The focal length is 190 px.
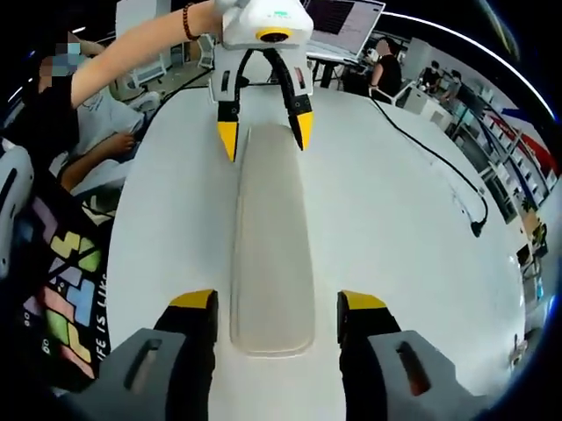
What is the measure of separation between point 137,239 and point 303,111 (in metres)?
0.223

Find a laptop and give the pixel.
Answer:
(347, 21)

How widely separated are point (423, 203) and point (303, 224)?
0.790ft

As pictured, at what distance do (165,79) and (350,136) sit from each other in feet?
11.506

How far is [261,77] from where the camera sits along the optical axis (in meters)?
1.460

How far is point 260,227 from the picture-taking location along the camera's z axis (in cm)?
13.2

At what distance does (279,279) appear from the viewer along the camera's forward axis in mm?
112

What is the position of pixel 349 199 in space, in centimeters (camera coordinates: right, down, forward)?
(8.5, -1.3, 21.1)

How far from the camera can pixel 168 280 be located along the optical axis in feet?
0.428

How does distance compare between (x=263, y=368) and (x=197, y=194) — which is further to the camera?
(x=197, y=194)

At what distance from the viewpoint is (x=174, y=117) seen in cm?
27.2

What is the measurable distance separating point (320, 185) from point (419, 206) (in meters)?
0.170

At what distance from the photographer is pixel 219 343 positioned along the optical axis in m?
0.110

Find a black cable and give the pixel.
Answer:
[449, 163]

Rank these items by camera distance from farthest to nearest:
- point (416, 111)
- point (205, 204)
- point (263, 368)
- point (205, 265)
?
point (416, 111) → point (205, 204) → point (205, 265) → point (263, 368)

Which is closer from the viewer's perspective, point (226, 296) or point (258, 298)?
point (258, 298)

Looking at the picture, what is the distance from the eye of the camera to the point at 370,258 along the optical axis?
0.557 ft

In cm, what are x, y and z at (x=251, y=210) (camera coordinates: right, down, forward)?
(-2.1, 0.0, 14.1)

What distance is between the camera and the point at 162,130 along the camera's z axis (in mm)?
248

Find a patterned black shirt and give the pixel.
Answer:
(66, 288)

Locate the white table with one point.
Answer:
(386, 202)
